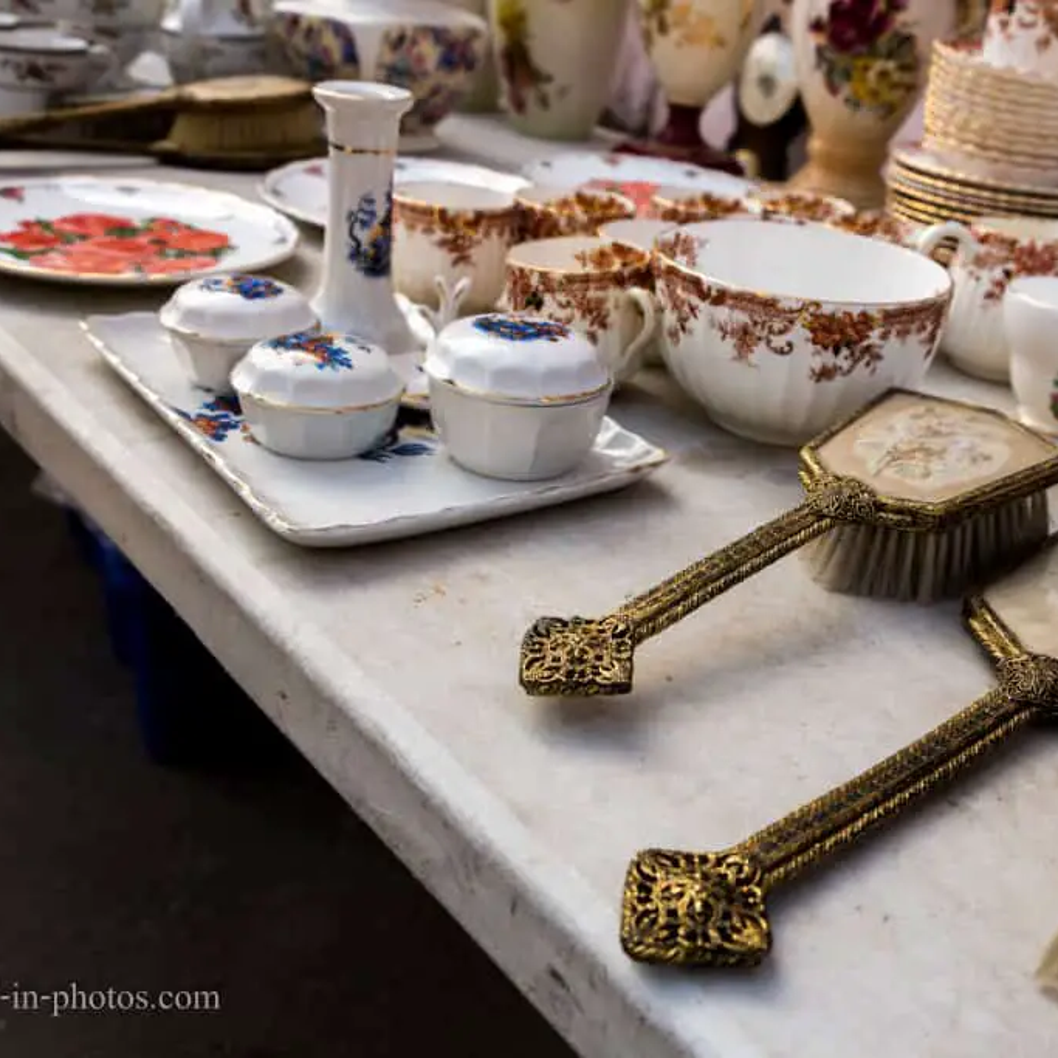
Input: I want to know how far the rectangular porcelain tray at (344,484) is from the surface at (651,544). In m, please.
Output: Approximately 0.138 m.
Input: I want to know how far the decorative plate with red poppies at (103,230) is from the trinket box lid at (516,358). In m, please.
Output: Approximately 0.427 m.
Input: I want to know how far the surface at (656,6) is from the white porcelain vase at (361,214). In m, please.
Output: Approximately 0.533 m.
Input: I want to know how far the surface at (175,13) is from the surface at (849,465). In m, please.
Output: Approximately 0.925 m.
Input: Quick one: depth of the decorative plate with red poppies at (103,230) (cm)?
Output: Approximately 108.3 cm.
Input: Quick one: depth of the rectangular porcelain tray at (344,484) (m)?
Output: Approximately 0.782 m.
